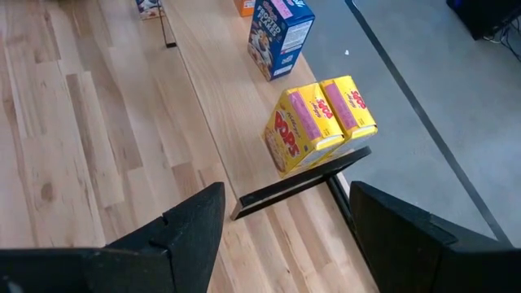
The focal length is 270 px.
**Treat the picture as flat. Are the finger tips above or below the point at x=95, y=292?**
In the picture, the finger tips are above the point at x=95, y=292.

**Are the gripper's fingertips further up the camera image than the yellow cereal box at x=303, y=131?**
No.

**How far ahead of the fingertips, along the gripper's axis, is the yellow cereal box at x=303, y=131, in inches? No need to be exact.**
Approximately 7 inches.

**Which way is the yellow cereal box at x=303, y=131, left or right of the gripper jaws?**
Right, as far as I can tell.

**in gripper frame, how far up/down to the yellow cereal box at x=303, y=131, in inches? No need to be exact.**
Shift 1 inch down.

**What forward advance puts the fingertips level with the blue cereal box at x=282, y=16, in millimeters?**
Approximately 256 millimeters.

